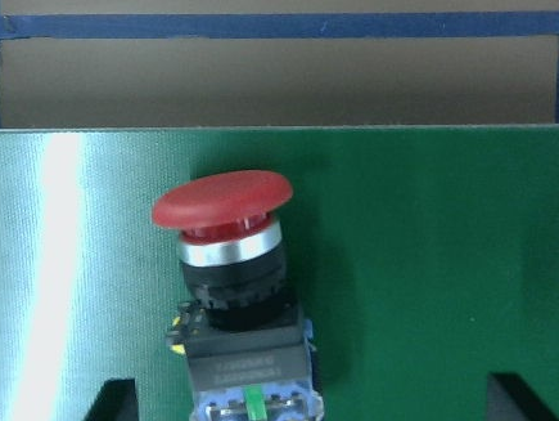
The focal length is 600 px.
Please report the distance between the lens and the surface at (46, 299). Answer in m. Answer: 0.193 metres.
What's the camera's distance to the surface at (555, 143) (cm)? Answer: 18.0 centimetres.
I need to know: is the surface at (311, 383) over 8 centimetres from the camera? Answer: Yep.
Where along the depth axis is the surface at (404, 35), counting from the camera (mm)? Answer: 246 millimetres.
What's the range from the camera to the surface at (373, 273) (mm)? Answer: 188 millimetres.
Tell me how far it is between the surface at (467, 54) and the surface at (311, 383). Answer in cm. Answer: 15.1 centimetres.
